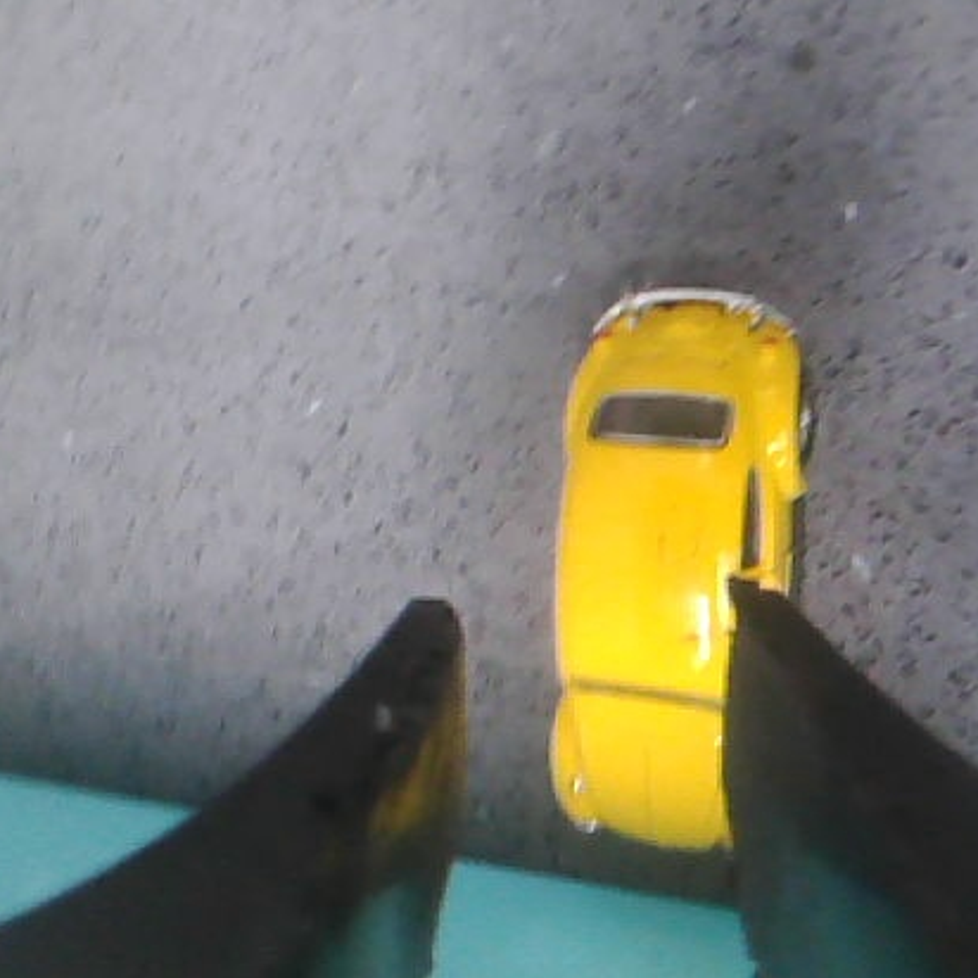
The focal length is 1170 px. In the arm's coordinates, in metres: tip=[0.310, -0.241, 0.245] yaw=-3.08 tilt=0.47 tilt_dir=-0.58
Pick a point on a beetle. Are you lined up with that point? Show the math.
Beetle: pixel (665, 570)
Where the gripper would land: (778, 556)
Error right in the image ≈ -0.018 m
Error up in the image ≈ -0.003 m
Image right, in the arm's axes = (cos(yaw), sin(yaw)) = (cos(-3.08), sin(-3.08)) = (-0.998, -0.062)
Image up, in the arm's axes = (-sin(yaw), cos(yaw)) = (0.062, -0.998)
Move = error right × image right + error up × image up = -0.018 × (-0.998, -0.062) + (-0.003) × (0.062, -0.998) = (0.018, 0.004) m
New position = tip + move = (0.310, -0.241) + (0.018, 0.004) = (0.328, -0.237) m
Length of the move = √(0.018² + 0.004²) = 0.018 m
Lined up (within 0.02 m)? 0.018 < 0.02, so yes
